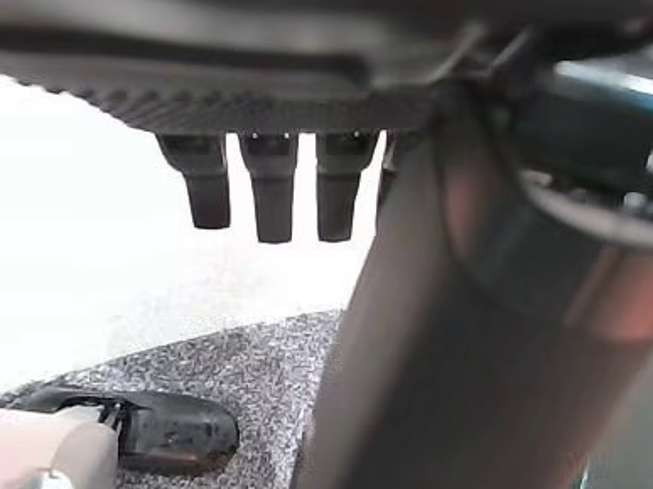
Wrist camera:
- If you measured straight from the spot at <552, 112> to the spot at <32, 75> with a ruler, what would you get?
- About 78mm.
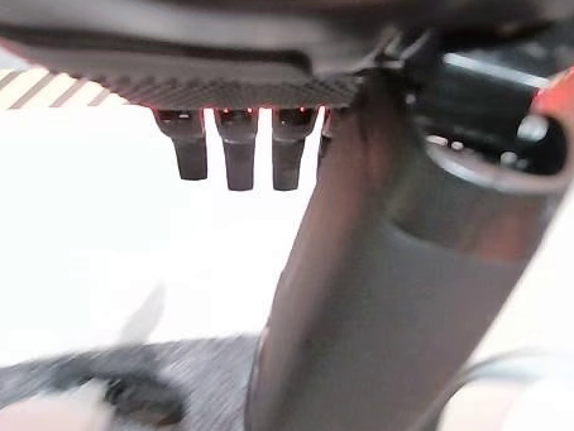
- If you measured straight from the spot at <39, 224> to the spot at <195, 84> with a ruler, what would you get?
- About 671mm.
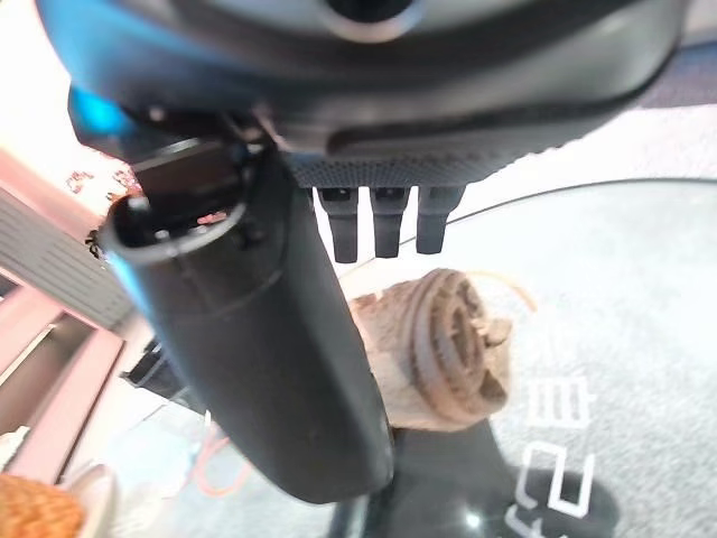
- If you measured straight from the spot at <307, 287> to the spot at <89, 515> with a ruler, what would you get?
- About 420mm.
